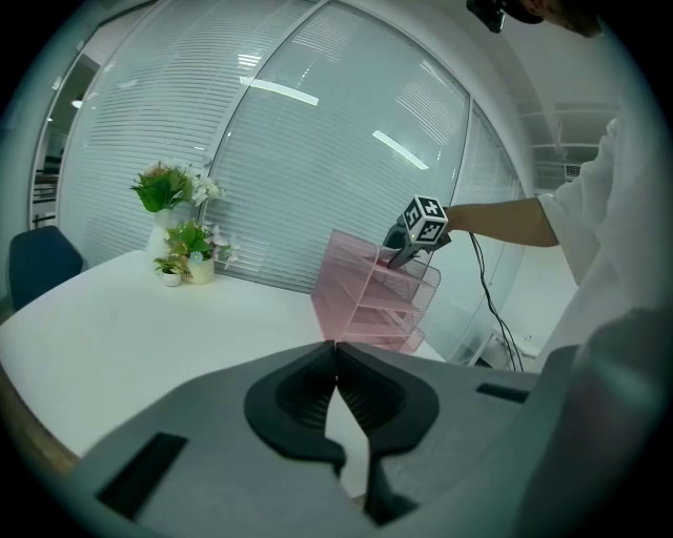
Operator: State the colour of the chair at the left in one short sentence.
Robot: The chair is dark blue.
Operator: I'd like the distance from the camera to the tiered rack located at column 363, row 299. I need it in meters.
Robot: 0.348
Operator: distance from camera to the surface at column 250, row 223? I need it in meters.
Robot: 0.512
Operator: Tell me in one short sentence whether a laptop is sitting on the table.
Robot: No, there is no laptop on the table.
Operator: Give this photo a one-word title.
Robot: Office
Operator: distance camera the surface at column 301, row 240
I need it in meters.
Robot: 0.585
